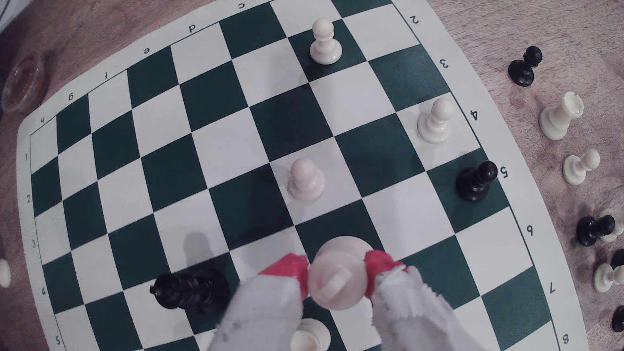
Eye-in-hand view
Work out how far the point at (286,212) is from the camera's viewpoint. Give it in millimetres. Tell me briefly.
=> The point at (286,212) is at a depth of 203 millimetres.
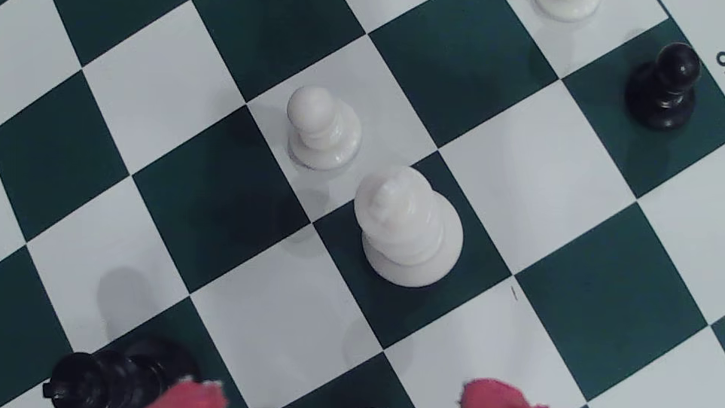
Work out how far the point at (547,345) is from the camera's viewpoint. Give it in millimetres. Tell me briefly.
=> The point at (547,345) is at a depth of 221 millimetres.
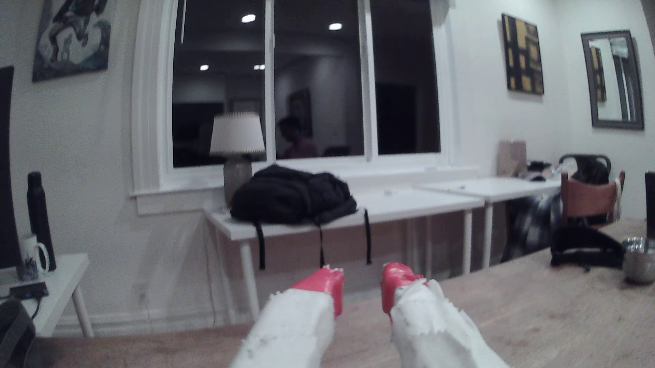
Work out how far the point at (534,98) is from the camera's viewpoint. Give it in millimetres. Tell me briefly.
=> The point at (534,98) is at a depth of 2218 millimetres.
